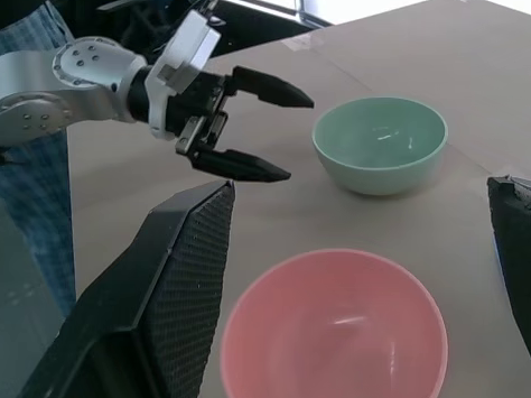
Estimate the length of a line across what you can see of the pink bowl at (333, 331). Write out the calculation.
Physical size ≈ 12.5 cm
Opposite edges: (225, 331), (445, 331)
Size in the image = 445 - 225 = 220 px
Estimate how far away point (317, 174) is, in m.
0.46
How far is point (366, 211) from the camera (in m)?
0.41
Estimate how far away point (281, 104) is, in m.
0.40
